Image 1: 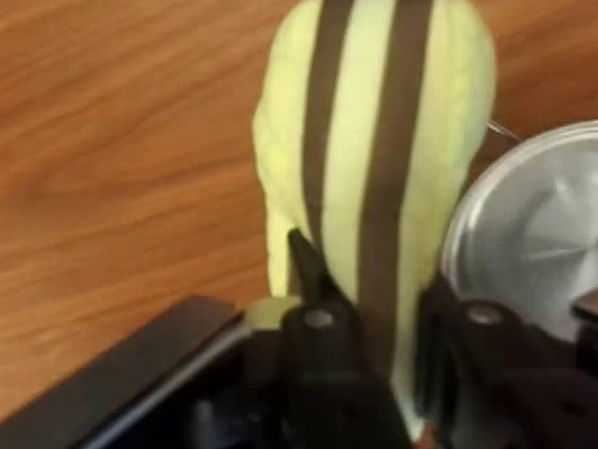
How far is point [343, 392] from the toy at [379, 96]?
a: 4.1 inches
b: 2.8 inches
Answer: b
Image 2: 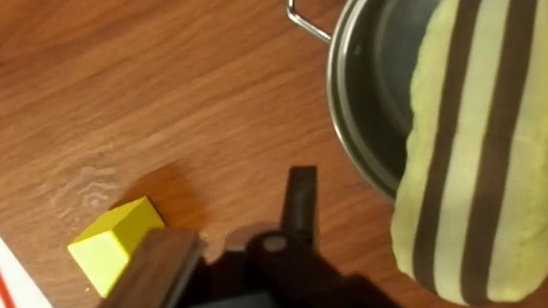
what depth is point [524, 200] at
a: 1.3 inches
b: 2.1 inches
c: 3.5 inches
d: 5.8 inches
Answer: d
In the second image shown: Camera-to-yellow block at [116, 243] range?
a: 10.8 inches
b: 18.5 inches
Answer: a
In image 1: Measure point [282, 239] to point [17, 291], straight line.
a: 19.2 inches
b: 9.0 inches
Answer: b
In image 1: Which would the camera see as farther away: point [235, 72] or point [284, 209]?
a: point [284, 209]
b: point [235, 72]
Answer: b
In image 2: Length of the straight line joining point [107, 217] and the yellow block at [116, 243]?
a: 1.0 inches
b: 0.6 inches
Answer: a
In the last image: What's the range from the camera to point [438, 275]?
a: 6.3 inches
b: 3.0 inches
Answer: a
